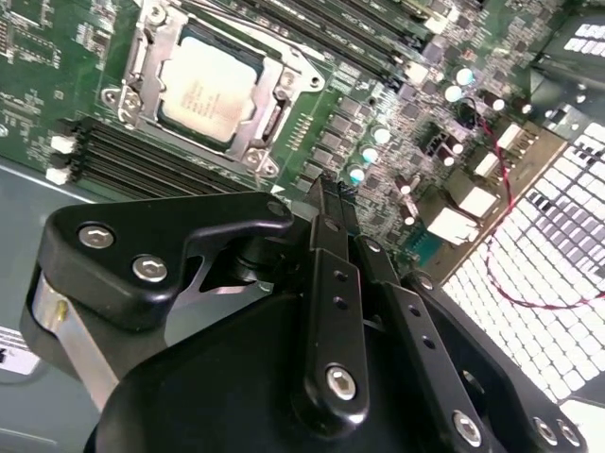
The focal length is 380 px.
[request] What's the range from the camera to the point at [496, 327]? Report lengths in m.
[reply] Around 0.172 m.
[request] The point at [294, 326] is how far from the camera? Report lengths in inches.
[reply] 3.1 in from the camera.
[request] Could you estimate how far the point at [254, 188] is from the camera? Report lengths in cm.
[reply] Close to 22.8 cm.
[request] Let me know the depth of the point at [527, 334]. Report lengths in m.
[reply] Estimated at 0.156 m.
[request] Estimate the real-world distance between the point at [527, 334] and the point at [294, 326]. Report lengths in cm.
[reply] Best guess: 12.5 cm.
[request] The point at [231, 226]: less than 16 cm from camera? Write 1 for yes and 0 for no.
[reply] 1
